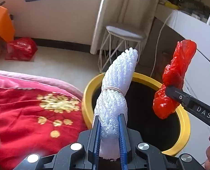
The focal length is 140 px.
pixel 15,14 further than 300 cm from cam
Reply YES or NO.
NO
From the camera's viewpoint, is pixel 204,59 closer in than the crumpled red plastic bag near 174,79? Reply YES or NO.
NO
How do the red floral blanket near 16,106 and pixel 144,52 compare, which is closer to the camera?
red floral blanket near 16,106
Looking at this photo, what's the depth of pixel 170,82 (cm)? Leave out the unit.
21.6
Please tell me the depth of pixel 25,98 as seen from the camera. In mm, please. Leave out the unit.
279
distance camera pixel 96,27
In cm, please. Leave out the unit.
112.4
